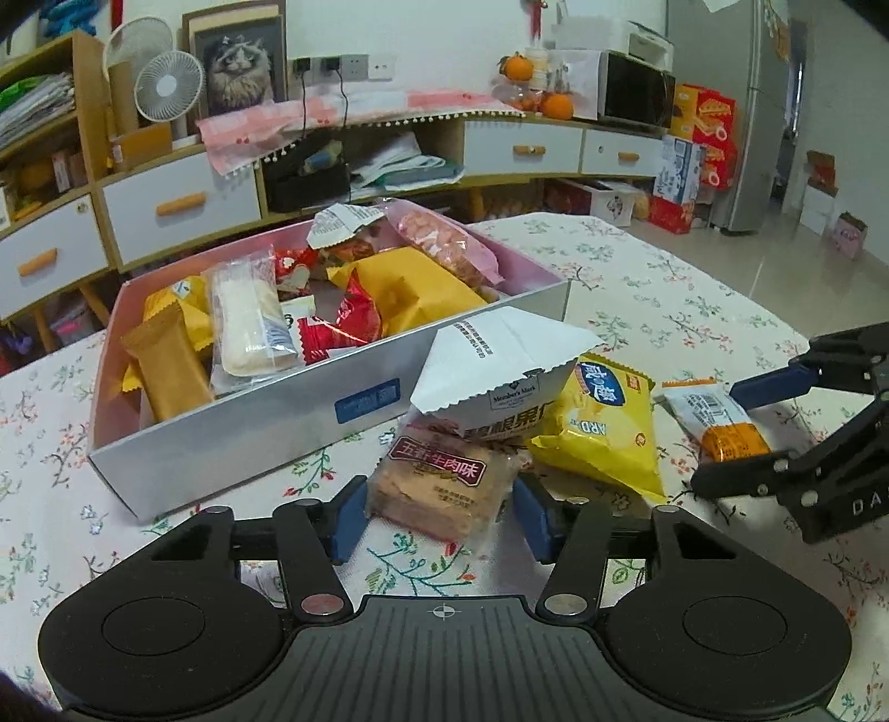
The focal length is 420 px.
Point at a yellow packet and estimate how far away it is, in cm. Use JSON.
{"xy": [597, 432], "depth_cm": 15.5}
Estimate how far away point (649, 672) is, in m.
0.04
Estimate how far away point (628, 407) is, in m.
0.17
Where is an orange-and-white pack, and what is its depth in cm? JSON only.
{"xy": [723, 430], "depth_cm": 17.5}
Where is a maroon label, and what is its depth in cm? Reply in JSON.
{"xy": [405, 450], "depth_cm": 15.1}
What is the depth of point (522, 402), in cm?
14.9
